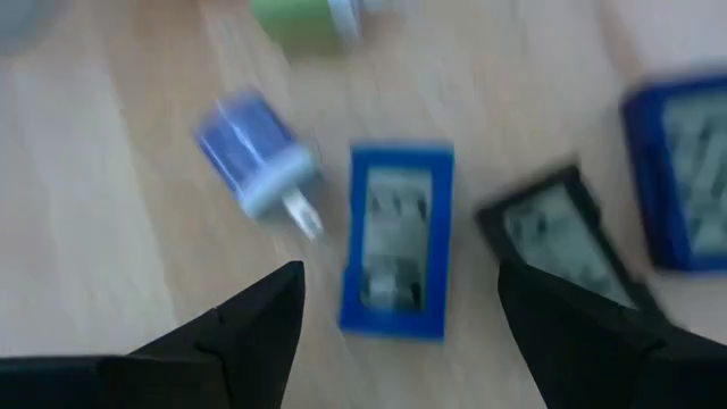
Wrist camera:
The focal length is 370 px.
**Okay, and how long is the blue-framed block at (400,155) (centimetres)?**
about 7.1 cm

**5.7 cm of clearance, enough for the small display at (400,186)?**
yes

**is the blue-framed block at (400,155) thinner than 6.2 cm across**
yes

